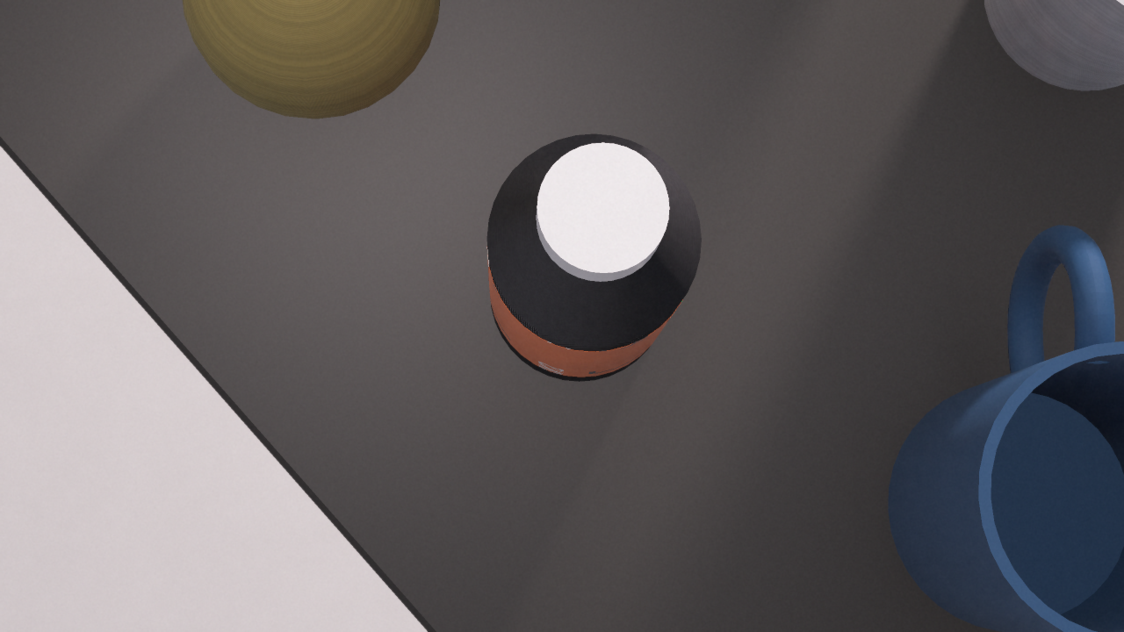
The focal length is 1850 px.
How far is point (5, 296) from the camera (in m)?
1.435
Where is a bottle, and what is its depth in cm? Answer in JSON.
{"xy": [589, 254], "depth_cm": 41.7}
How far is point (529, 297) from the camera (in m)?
0.449
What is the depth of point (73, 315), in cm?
143.5
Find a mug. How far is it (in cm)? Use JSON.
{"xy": [1033, 469], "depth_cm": 54.6}
